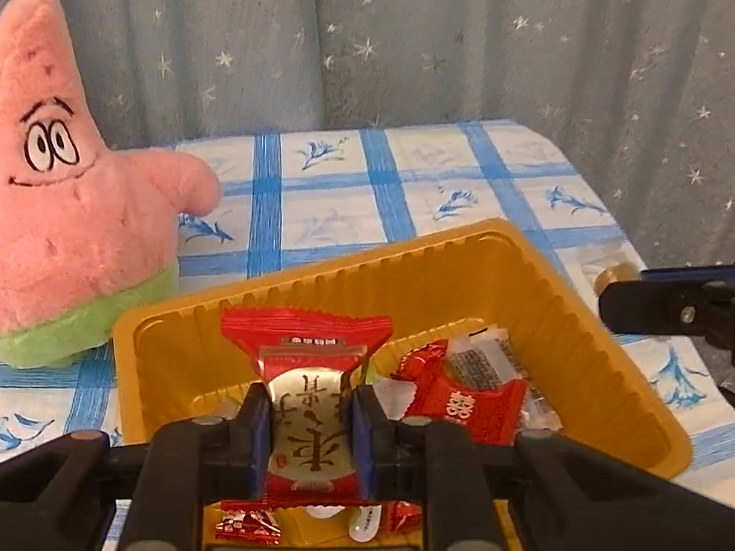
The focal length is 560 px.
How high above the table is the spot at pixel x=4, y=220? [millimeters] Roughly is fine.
130 mm
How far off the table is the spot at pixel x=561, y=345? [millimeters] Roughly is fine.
43 mm
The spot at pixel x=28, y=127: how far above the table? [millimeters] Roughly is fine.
165 mm
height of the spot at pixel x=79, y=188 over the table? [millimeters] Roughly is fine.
130 mm
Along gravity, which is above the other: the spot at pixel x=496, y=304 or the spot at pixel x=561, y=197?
the spot at pixel x=496, y=304
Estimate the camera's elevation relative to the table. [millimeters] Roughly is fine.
298 mm
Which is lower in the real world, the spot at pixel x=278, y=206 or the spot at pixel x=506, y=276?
the spot at pixel x=278, y=206
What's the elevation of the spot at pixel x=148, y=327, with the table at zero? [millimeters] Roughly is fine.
60 mm
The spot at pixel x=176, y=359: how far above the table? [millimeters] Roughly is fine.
33 mm
